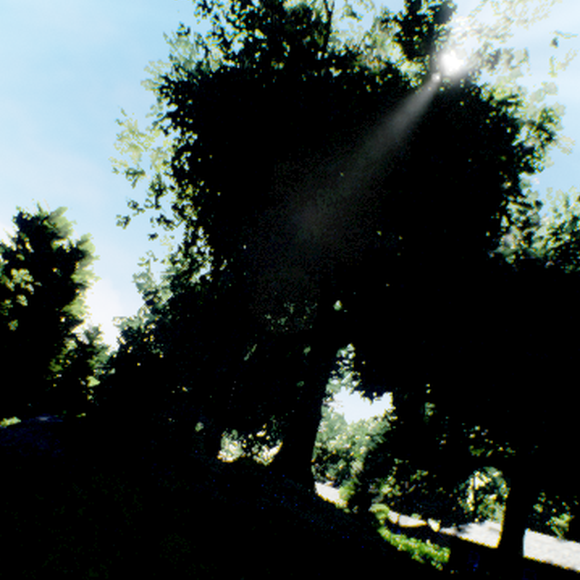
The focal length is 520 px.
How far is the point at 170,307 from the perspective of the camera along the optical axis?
192 feet

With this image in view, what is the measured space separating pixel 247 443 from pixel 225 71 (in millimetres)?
52947

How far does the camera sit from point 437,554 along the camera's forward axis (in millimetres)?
74298

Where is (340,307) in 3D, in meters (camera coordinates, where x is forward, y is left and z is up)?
(43.07, -3.97, -1.58)

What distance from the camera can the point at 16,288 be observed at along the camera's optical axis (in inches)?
1848

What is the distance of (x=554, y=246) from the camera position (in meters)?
32.0

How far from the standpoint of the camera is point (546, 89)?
110 feet

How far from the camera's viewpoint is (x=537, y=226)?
3070 cm

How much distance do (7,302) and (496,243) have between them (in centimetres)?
3703

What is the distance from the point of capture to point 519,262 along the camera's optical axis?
107 feet

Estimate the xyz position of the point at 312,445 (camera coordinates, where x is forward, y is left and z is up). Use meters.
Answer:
(31.96, -1.41, -9.83)

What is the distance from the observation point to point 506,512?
120ft

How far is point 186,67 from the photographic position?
29.7 metres

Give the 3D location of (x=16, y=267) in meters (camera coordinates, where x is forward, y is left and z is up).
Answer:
(49.47, 26.92, 2.24)
